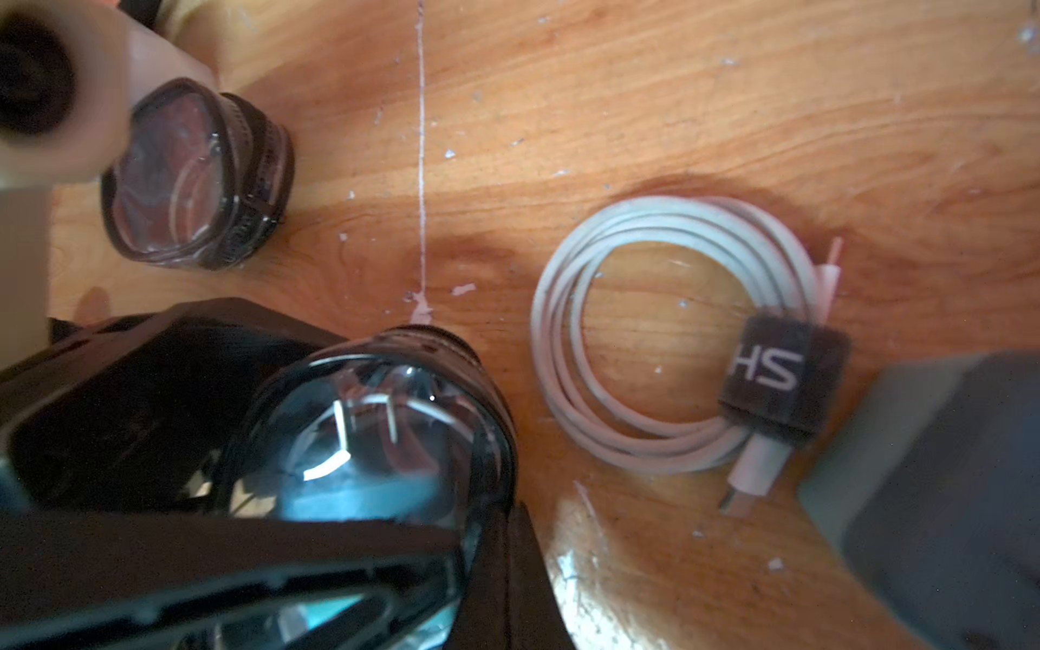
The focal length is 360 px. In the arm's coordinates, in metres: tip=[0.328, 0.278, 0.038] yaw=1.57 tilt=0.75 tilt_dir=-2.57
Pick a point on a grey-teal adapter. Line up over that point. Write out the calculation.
Grey-teal adapter: at (928, 478)
Going straight down, the gripper lands at: (543, 499)
Gap right in the picture ~ 0.075 m
Gap up in the picture ~ 0.022 m
Picture right, in the arm's axes = (cos(yaw), sin(yaw)) = (cos(1.57), sin(1.57)) = (0.001, 1.000)
Picture up, in the arm's axes = (-sin(yaw), cos(yaw)) = (-1.000, 0.001)
Move = gap right * picture right + gap up * picture up = 0.075 * (0.001, 1.000) + 0.022 * (-1.000, 0.001) = (-0.022, 0.075) m
New position = tip + move = (0.328, 0.278) + (-0.022, 0.075) = (0.306, 0.353) m
Distance to move = sqrt((-0.022)**2 + 0.075**2) = 0.078 m
Lined up before the move (within 0.02 m)? 0.078 >= 0.02, so no
